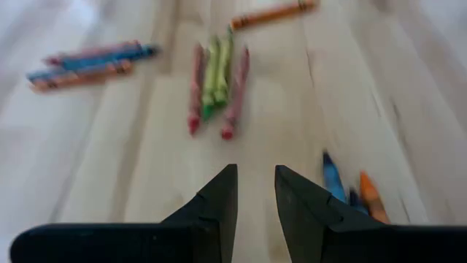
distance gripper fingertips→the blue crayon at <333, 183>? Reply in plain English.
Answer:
Measured from the fingertips, the blue crayon at <333, 183> is 5.7 cm away.
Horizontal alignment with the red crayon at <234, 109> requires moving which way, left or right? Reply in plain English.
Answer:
The red crayon at <234, 109> lies to the gripper's left.
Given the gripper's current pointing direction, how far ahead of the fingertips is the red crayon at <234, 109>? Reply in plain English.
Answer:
To be level with the red crayon at <234, 109>, the gripper must still advance 7.2 cm.
